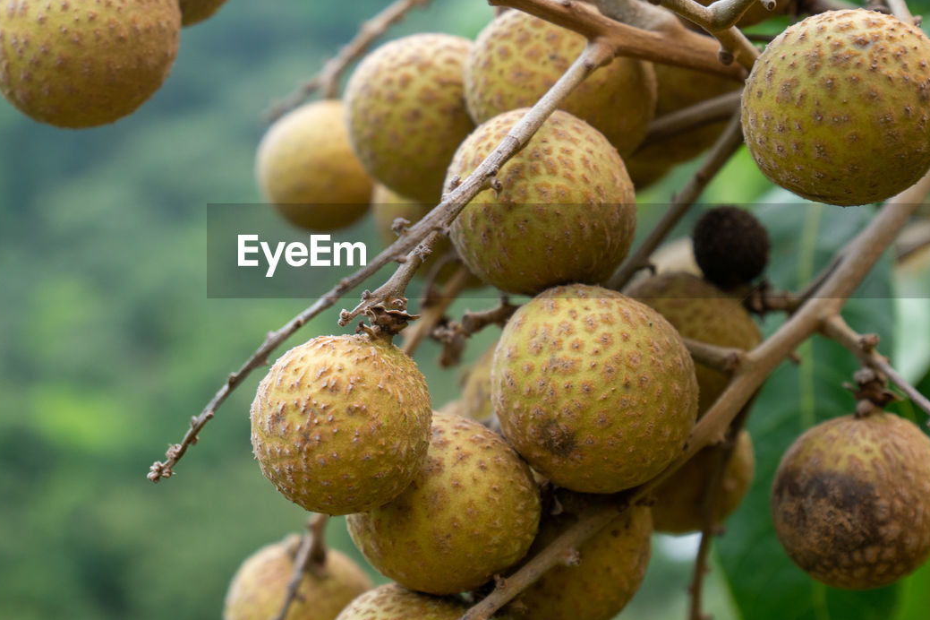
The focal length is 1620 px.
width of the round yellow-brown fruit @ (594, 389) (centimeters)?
2.5 cm.
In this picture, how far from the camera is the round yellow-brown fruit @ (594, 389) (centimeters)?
18.6 cm.
